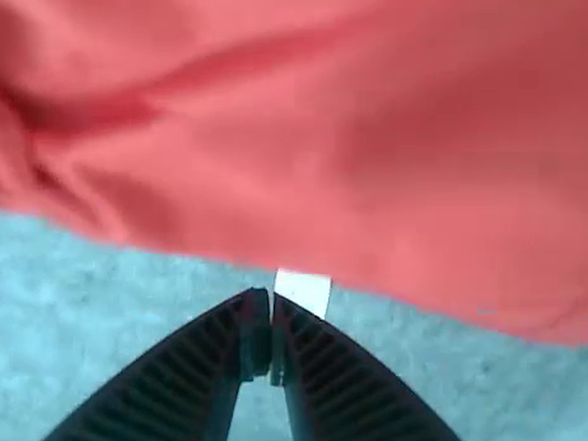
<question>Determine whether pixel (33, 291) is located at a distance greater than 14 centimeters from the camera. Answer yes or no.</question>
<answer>yes</answer>
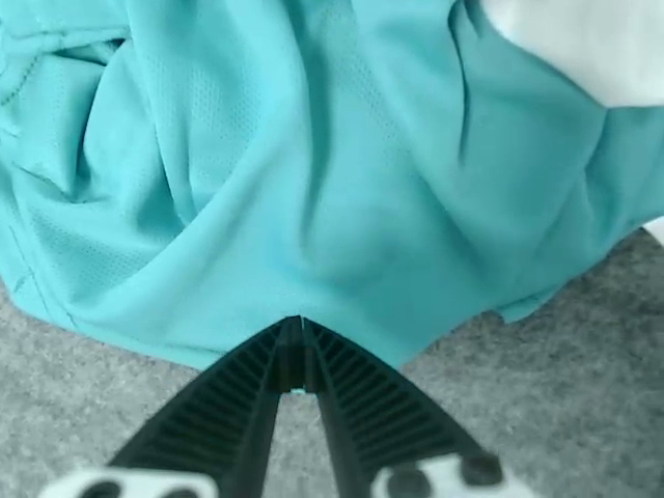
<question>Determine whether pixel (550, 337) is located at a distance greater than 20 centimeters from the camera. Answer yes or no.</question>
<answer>no</answer>
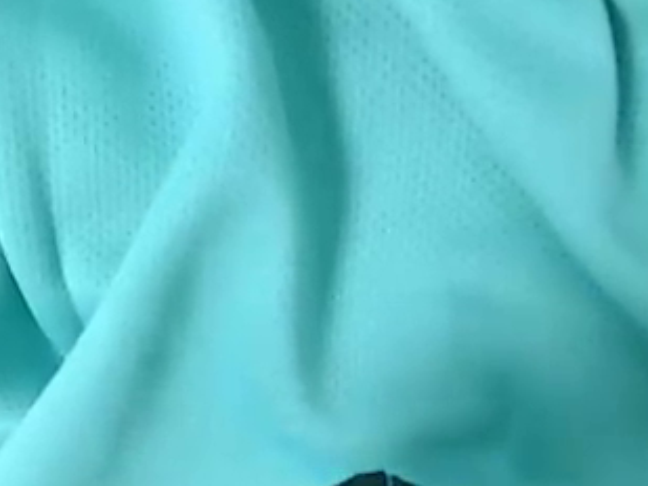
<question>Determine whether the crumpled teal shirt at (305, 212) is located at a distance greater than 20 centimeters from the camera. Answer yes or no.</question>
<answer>no</answer>
